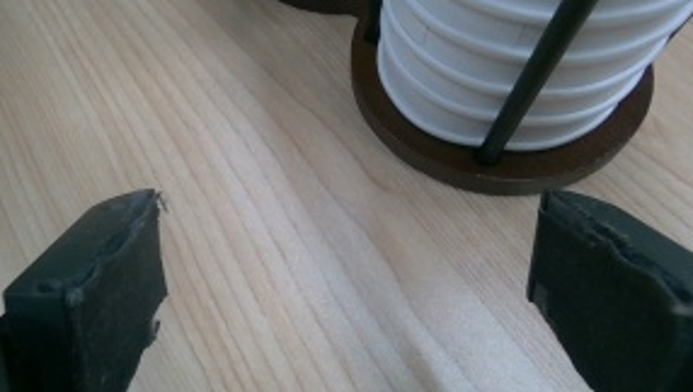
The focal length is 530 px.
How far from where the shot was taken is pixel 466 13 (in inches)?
5.31

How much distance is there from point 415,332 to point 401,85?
0.08m

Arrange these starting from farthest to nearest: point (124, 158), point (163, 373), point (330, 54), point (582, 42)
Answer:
point (330, 54) → point (124, 158) → point (163, 373) → point (582, 42)

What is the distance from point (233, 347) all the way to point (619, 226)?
117 millimetres

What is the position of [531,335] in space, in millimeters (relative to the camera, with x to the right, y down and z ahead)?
(56, 42, 165)

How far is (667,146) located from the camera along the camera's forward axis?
19.5 centimetres

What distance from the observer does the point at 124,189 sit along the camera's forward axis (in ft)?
0.61

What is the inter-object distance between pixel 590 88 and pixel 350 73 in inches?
3.57

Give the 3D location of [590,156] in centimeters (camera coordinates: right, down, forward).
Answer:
(8.0, -1.3, 18.0)

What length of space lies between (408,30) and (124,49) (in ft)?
0.42

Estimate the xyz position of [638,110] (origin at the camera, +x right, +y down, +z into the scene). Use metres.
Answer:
(0.099, -0.029, 0.187)

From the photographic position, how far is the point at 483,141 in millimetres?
171

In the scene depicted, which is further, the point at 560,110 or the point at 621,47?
the point at 560,110

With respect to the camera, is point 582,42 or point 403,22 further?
point 403,22

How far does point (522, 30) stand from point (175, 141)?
4.99 inches

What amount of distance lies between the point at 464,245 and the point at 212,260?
84mm

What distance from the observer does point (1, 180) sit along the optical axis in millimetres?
188

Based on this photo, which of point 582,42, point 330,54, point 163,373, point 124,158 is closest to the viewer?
point 582,42

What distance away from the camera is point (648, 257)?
76 mm

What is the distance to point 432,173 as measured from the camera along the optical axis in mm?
186

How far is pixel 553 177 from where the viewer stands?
0.584ft

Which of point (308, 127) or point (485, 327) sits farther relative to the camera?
point (308, 127)

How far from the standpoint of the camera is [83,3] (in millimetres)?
229
